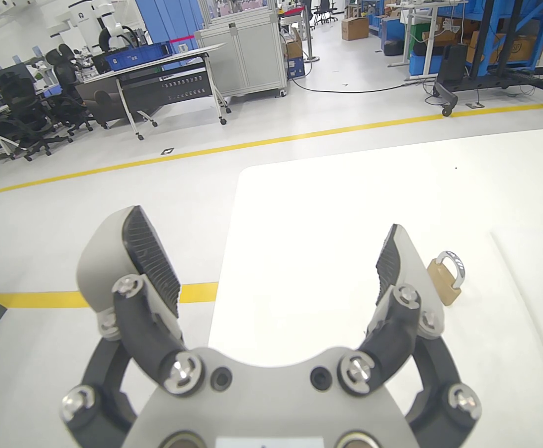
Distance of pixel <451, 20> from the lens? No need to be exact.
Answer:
About 7 feet
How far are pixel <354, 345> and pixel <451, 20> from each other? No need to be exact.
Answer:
About 12 feet
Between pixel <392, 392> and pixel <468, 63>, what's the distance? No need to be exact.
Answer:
About 10 feet
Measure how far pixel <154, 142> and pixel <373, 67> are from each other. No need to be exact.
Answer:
About 10 feet
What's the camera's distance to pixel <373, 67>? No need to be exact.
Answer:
About 11 feet
